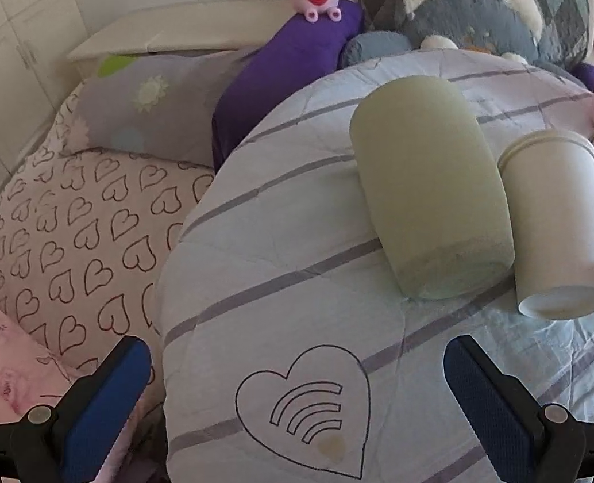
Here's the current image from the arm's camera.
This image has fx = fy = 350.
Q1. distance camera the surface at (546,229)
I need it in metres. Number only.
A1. 0.144

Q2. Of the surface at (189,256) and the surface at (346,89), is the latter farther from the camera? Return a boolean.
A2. True

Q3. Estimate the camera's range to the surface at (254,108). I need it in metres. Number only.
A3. 0.550

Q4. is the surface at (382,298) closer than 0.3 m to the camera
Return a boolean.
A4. True

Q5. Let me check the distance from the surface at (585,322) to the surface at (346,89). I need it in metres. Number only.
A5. 0.260

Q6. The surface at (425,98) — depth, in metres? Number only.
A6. 0.163

